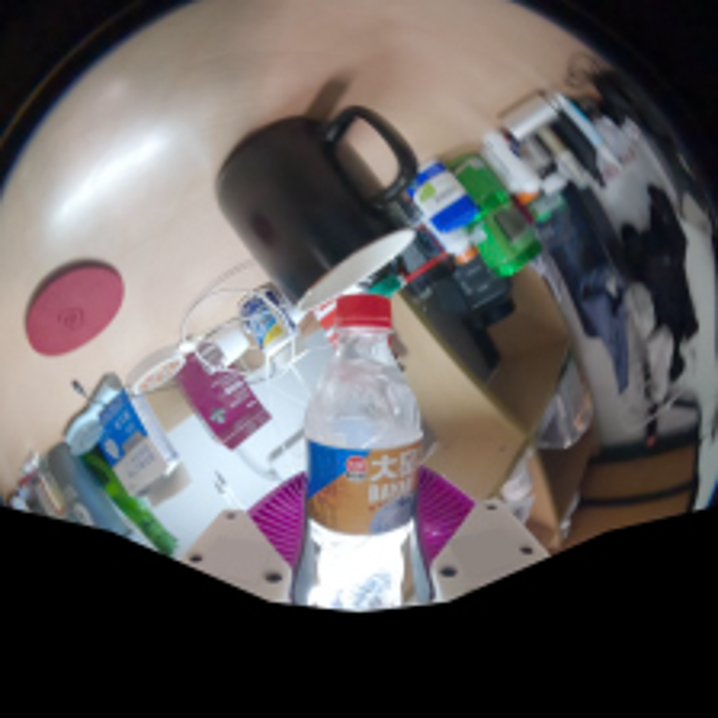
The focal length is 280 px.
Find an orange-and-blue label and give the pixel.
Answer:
(363,450)

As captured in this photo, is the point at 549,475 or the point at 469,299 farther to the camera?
the point at 549,475

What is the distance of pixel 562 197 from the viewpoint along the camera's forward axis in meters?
0.365

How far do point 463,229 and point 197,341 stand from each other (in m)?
0.429

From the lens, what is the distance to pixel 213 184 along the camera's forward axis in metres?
0.133

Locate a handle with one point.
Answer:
(402, 142)

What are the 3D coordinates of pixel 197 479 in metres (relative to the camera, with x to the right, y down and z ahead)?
(-0.380, 0.283, 0.522)

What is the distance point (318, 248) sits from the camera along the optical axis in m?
0.125

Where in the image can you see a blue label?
(123, 427)

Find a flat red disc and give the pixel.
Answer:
(72, 309)

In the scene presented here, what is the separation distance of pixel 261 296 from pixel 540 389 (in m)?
0.609

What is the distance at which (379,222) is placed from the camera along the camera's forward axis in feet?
0.406

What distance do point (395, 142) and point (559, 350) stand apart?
0.738 meters

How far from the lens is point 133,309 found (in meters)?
0.177

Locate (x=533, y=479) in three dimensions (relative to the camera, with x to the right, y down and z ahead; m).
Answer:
(0.351, 0.247, 0.447)

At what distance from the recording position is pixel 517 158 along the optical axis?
256 mm

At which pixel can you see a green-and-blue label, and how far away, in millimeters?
(447, 213), 295 millimeters

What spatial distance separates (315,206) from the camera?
121mm

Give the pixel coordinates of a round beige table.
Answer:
[193, 145]

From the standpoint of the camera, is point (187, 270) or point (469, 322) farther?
point (469, 322)

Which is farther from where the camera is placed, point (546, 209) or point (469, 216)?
point (546, 209)

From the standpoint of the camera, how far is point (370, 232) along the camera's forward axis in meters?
0.122

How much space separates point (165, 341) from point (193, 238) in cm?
17.5
